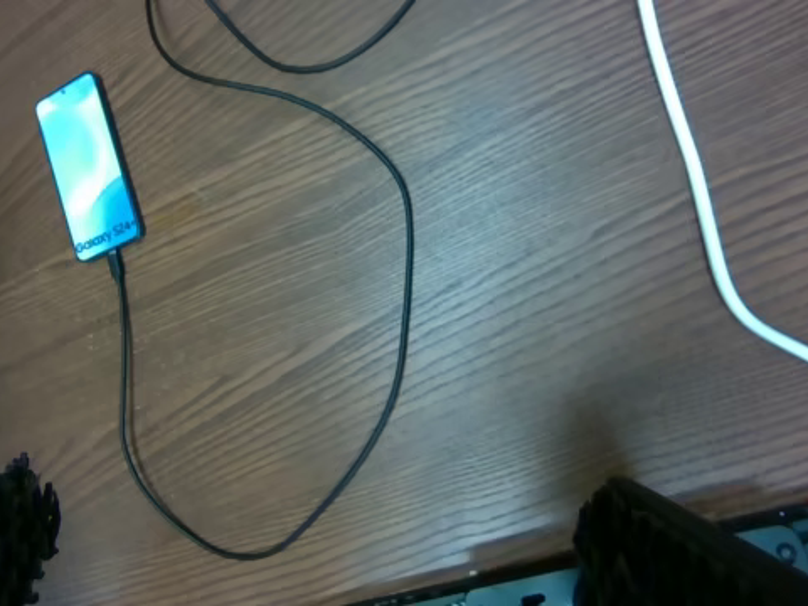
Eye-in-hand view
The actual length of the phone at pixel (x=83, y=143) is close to 15.6 cm.
